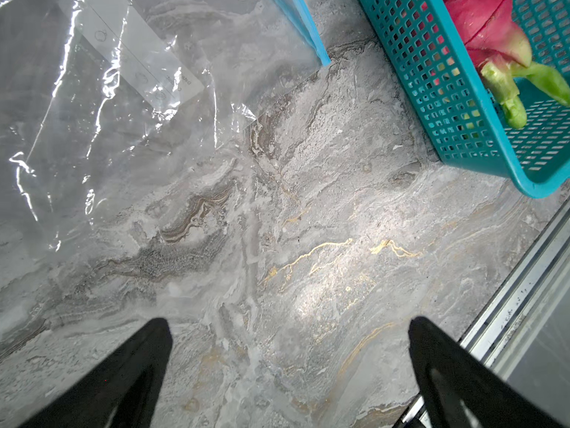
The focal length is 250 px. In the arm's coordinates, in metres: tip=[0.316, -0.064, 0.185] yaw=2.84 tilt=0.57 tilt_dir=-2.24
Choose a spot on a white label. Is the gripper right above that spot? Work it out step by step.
White label: at (134, 54)
Spot straight below the gripper: (255, 252)
Error right in the picture ≈ -0.120 m
Error up in the picture ≈ 0.186 m
Picture right, in the arm's axes = (cos(yaw), sin(yaw)) = (cos(2.84), sin(2.84)) = (-0.955, 0.297)
Picture up, in the arm's axes = (-sin(yaw), cos(yaw)) = (-0.297, -0.955)
Move = error right × picture right + error up × picture up = -0.120 × (-0.955, 0.297) + 0.186 × (-0.297, -0.955) = (0.059, -0.213) m
Goal = tip + move = (0.316, -0.064) + (0.059, -0.213) = (0.375, -0.277) m
Length of the move = √(0.059² + (-0.213)²) = 0.221 m
Lined up (within 0.02 m)? 0.221 ≥ 0.02, so no
